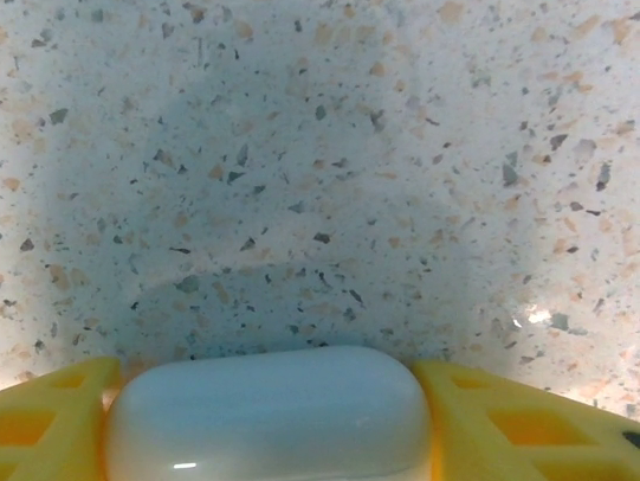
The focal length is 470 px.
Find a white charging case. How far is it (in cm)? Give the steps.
Position in the image: (325, 417)
Endpoints: (107, 419), (428, 419)
Size in the image = 428 - 107 = 321 px
Physical size ≈ 5.4 cm
Distance = focal length · physical size / size in the image = 470 · 5.4 / 321 = 7.9 cm
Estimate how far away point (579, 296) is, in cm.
8.7
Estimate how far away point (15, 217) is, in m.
0.089
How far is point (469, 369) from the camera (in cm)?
8.3
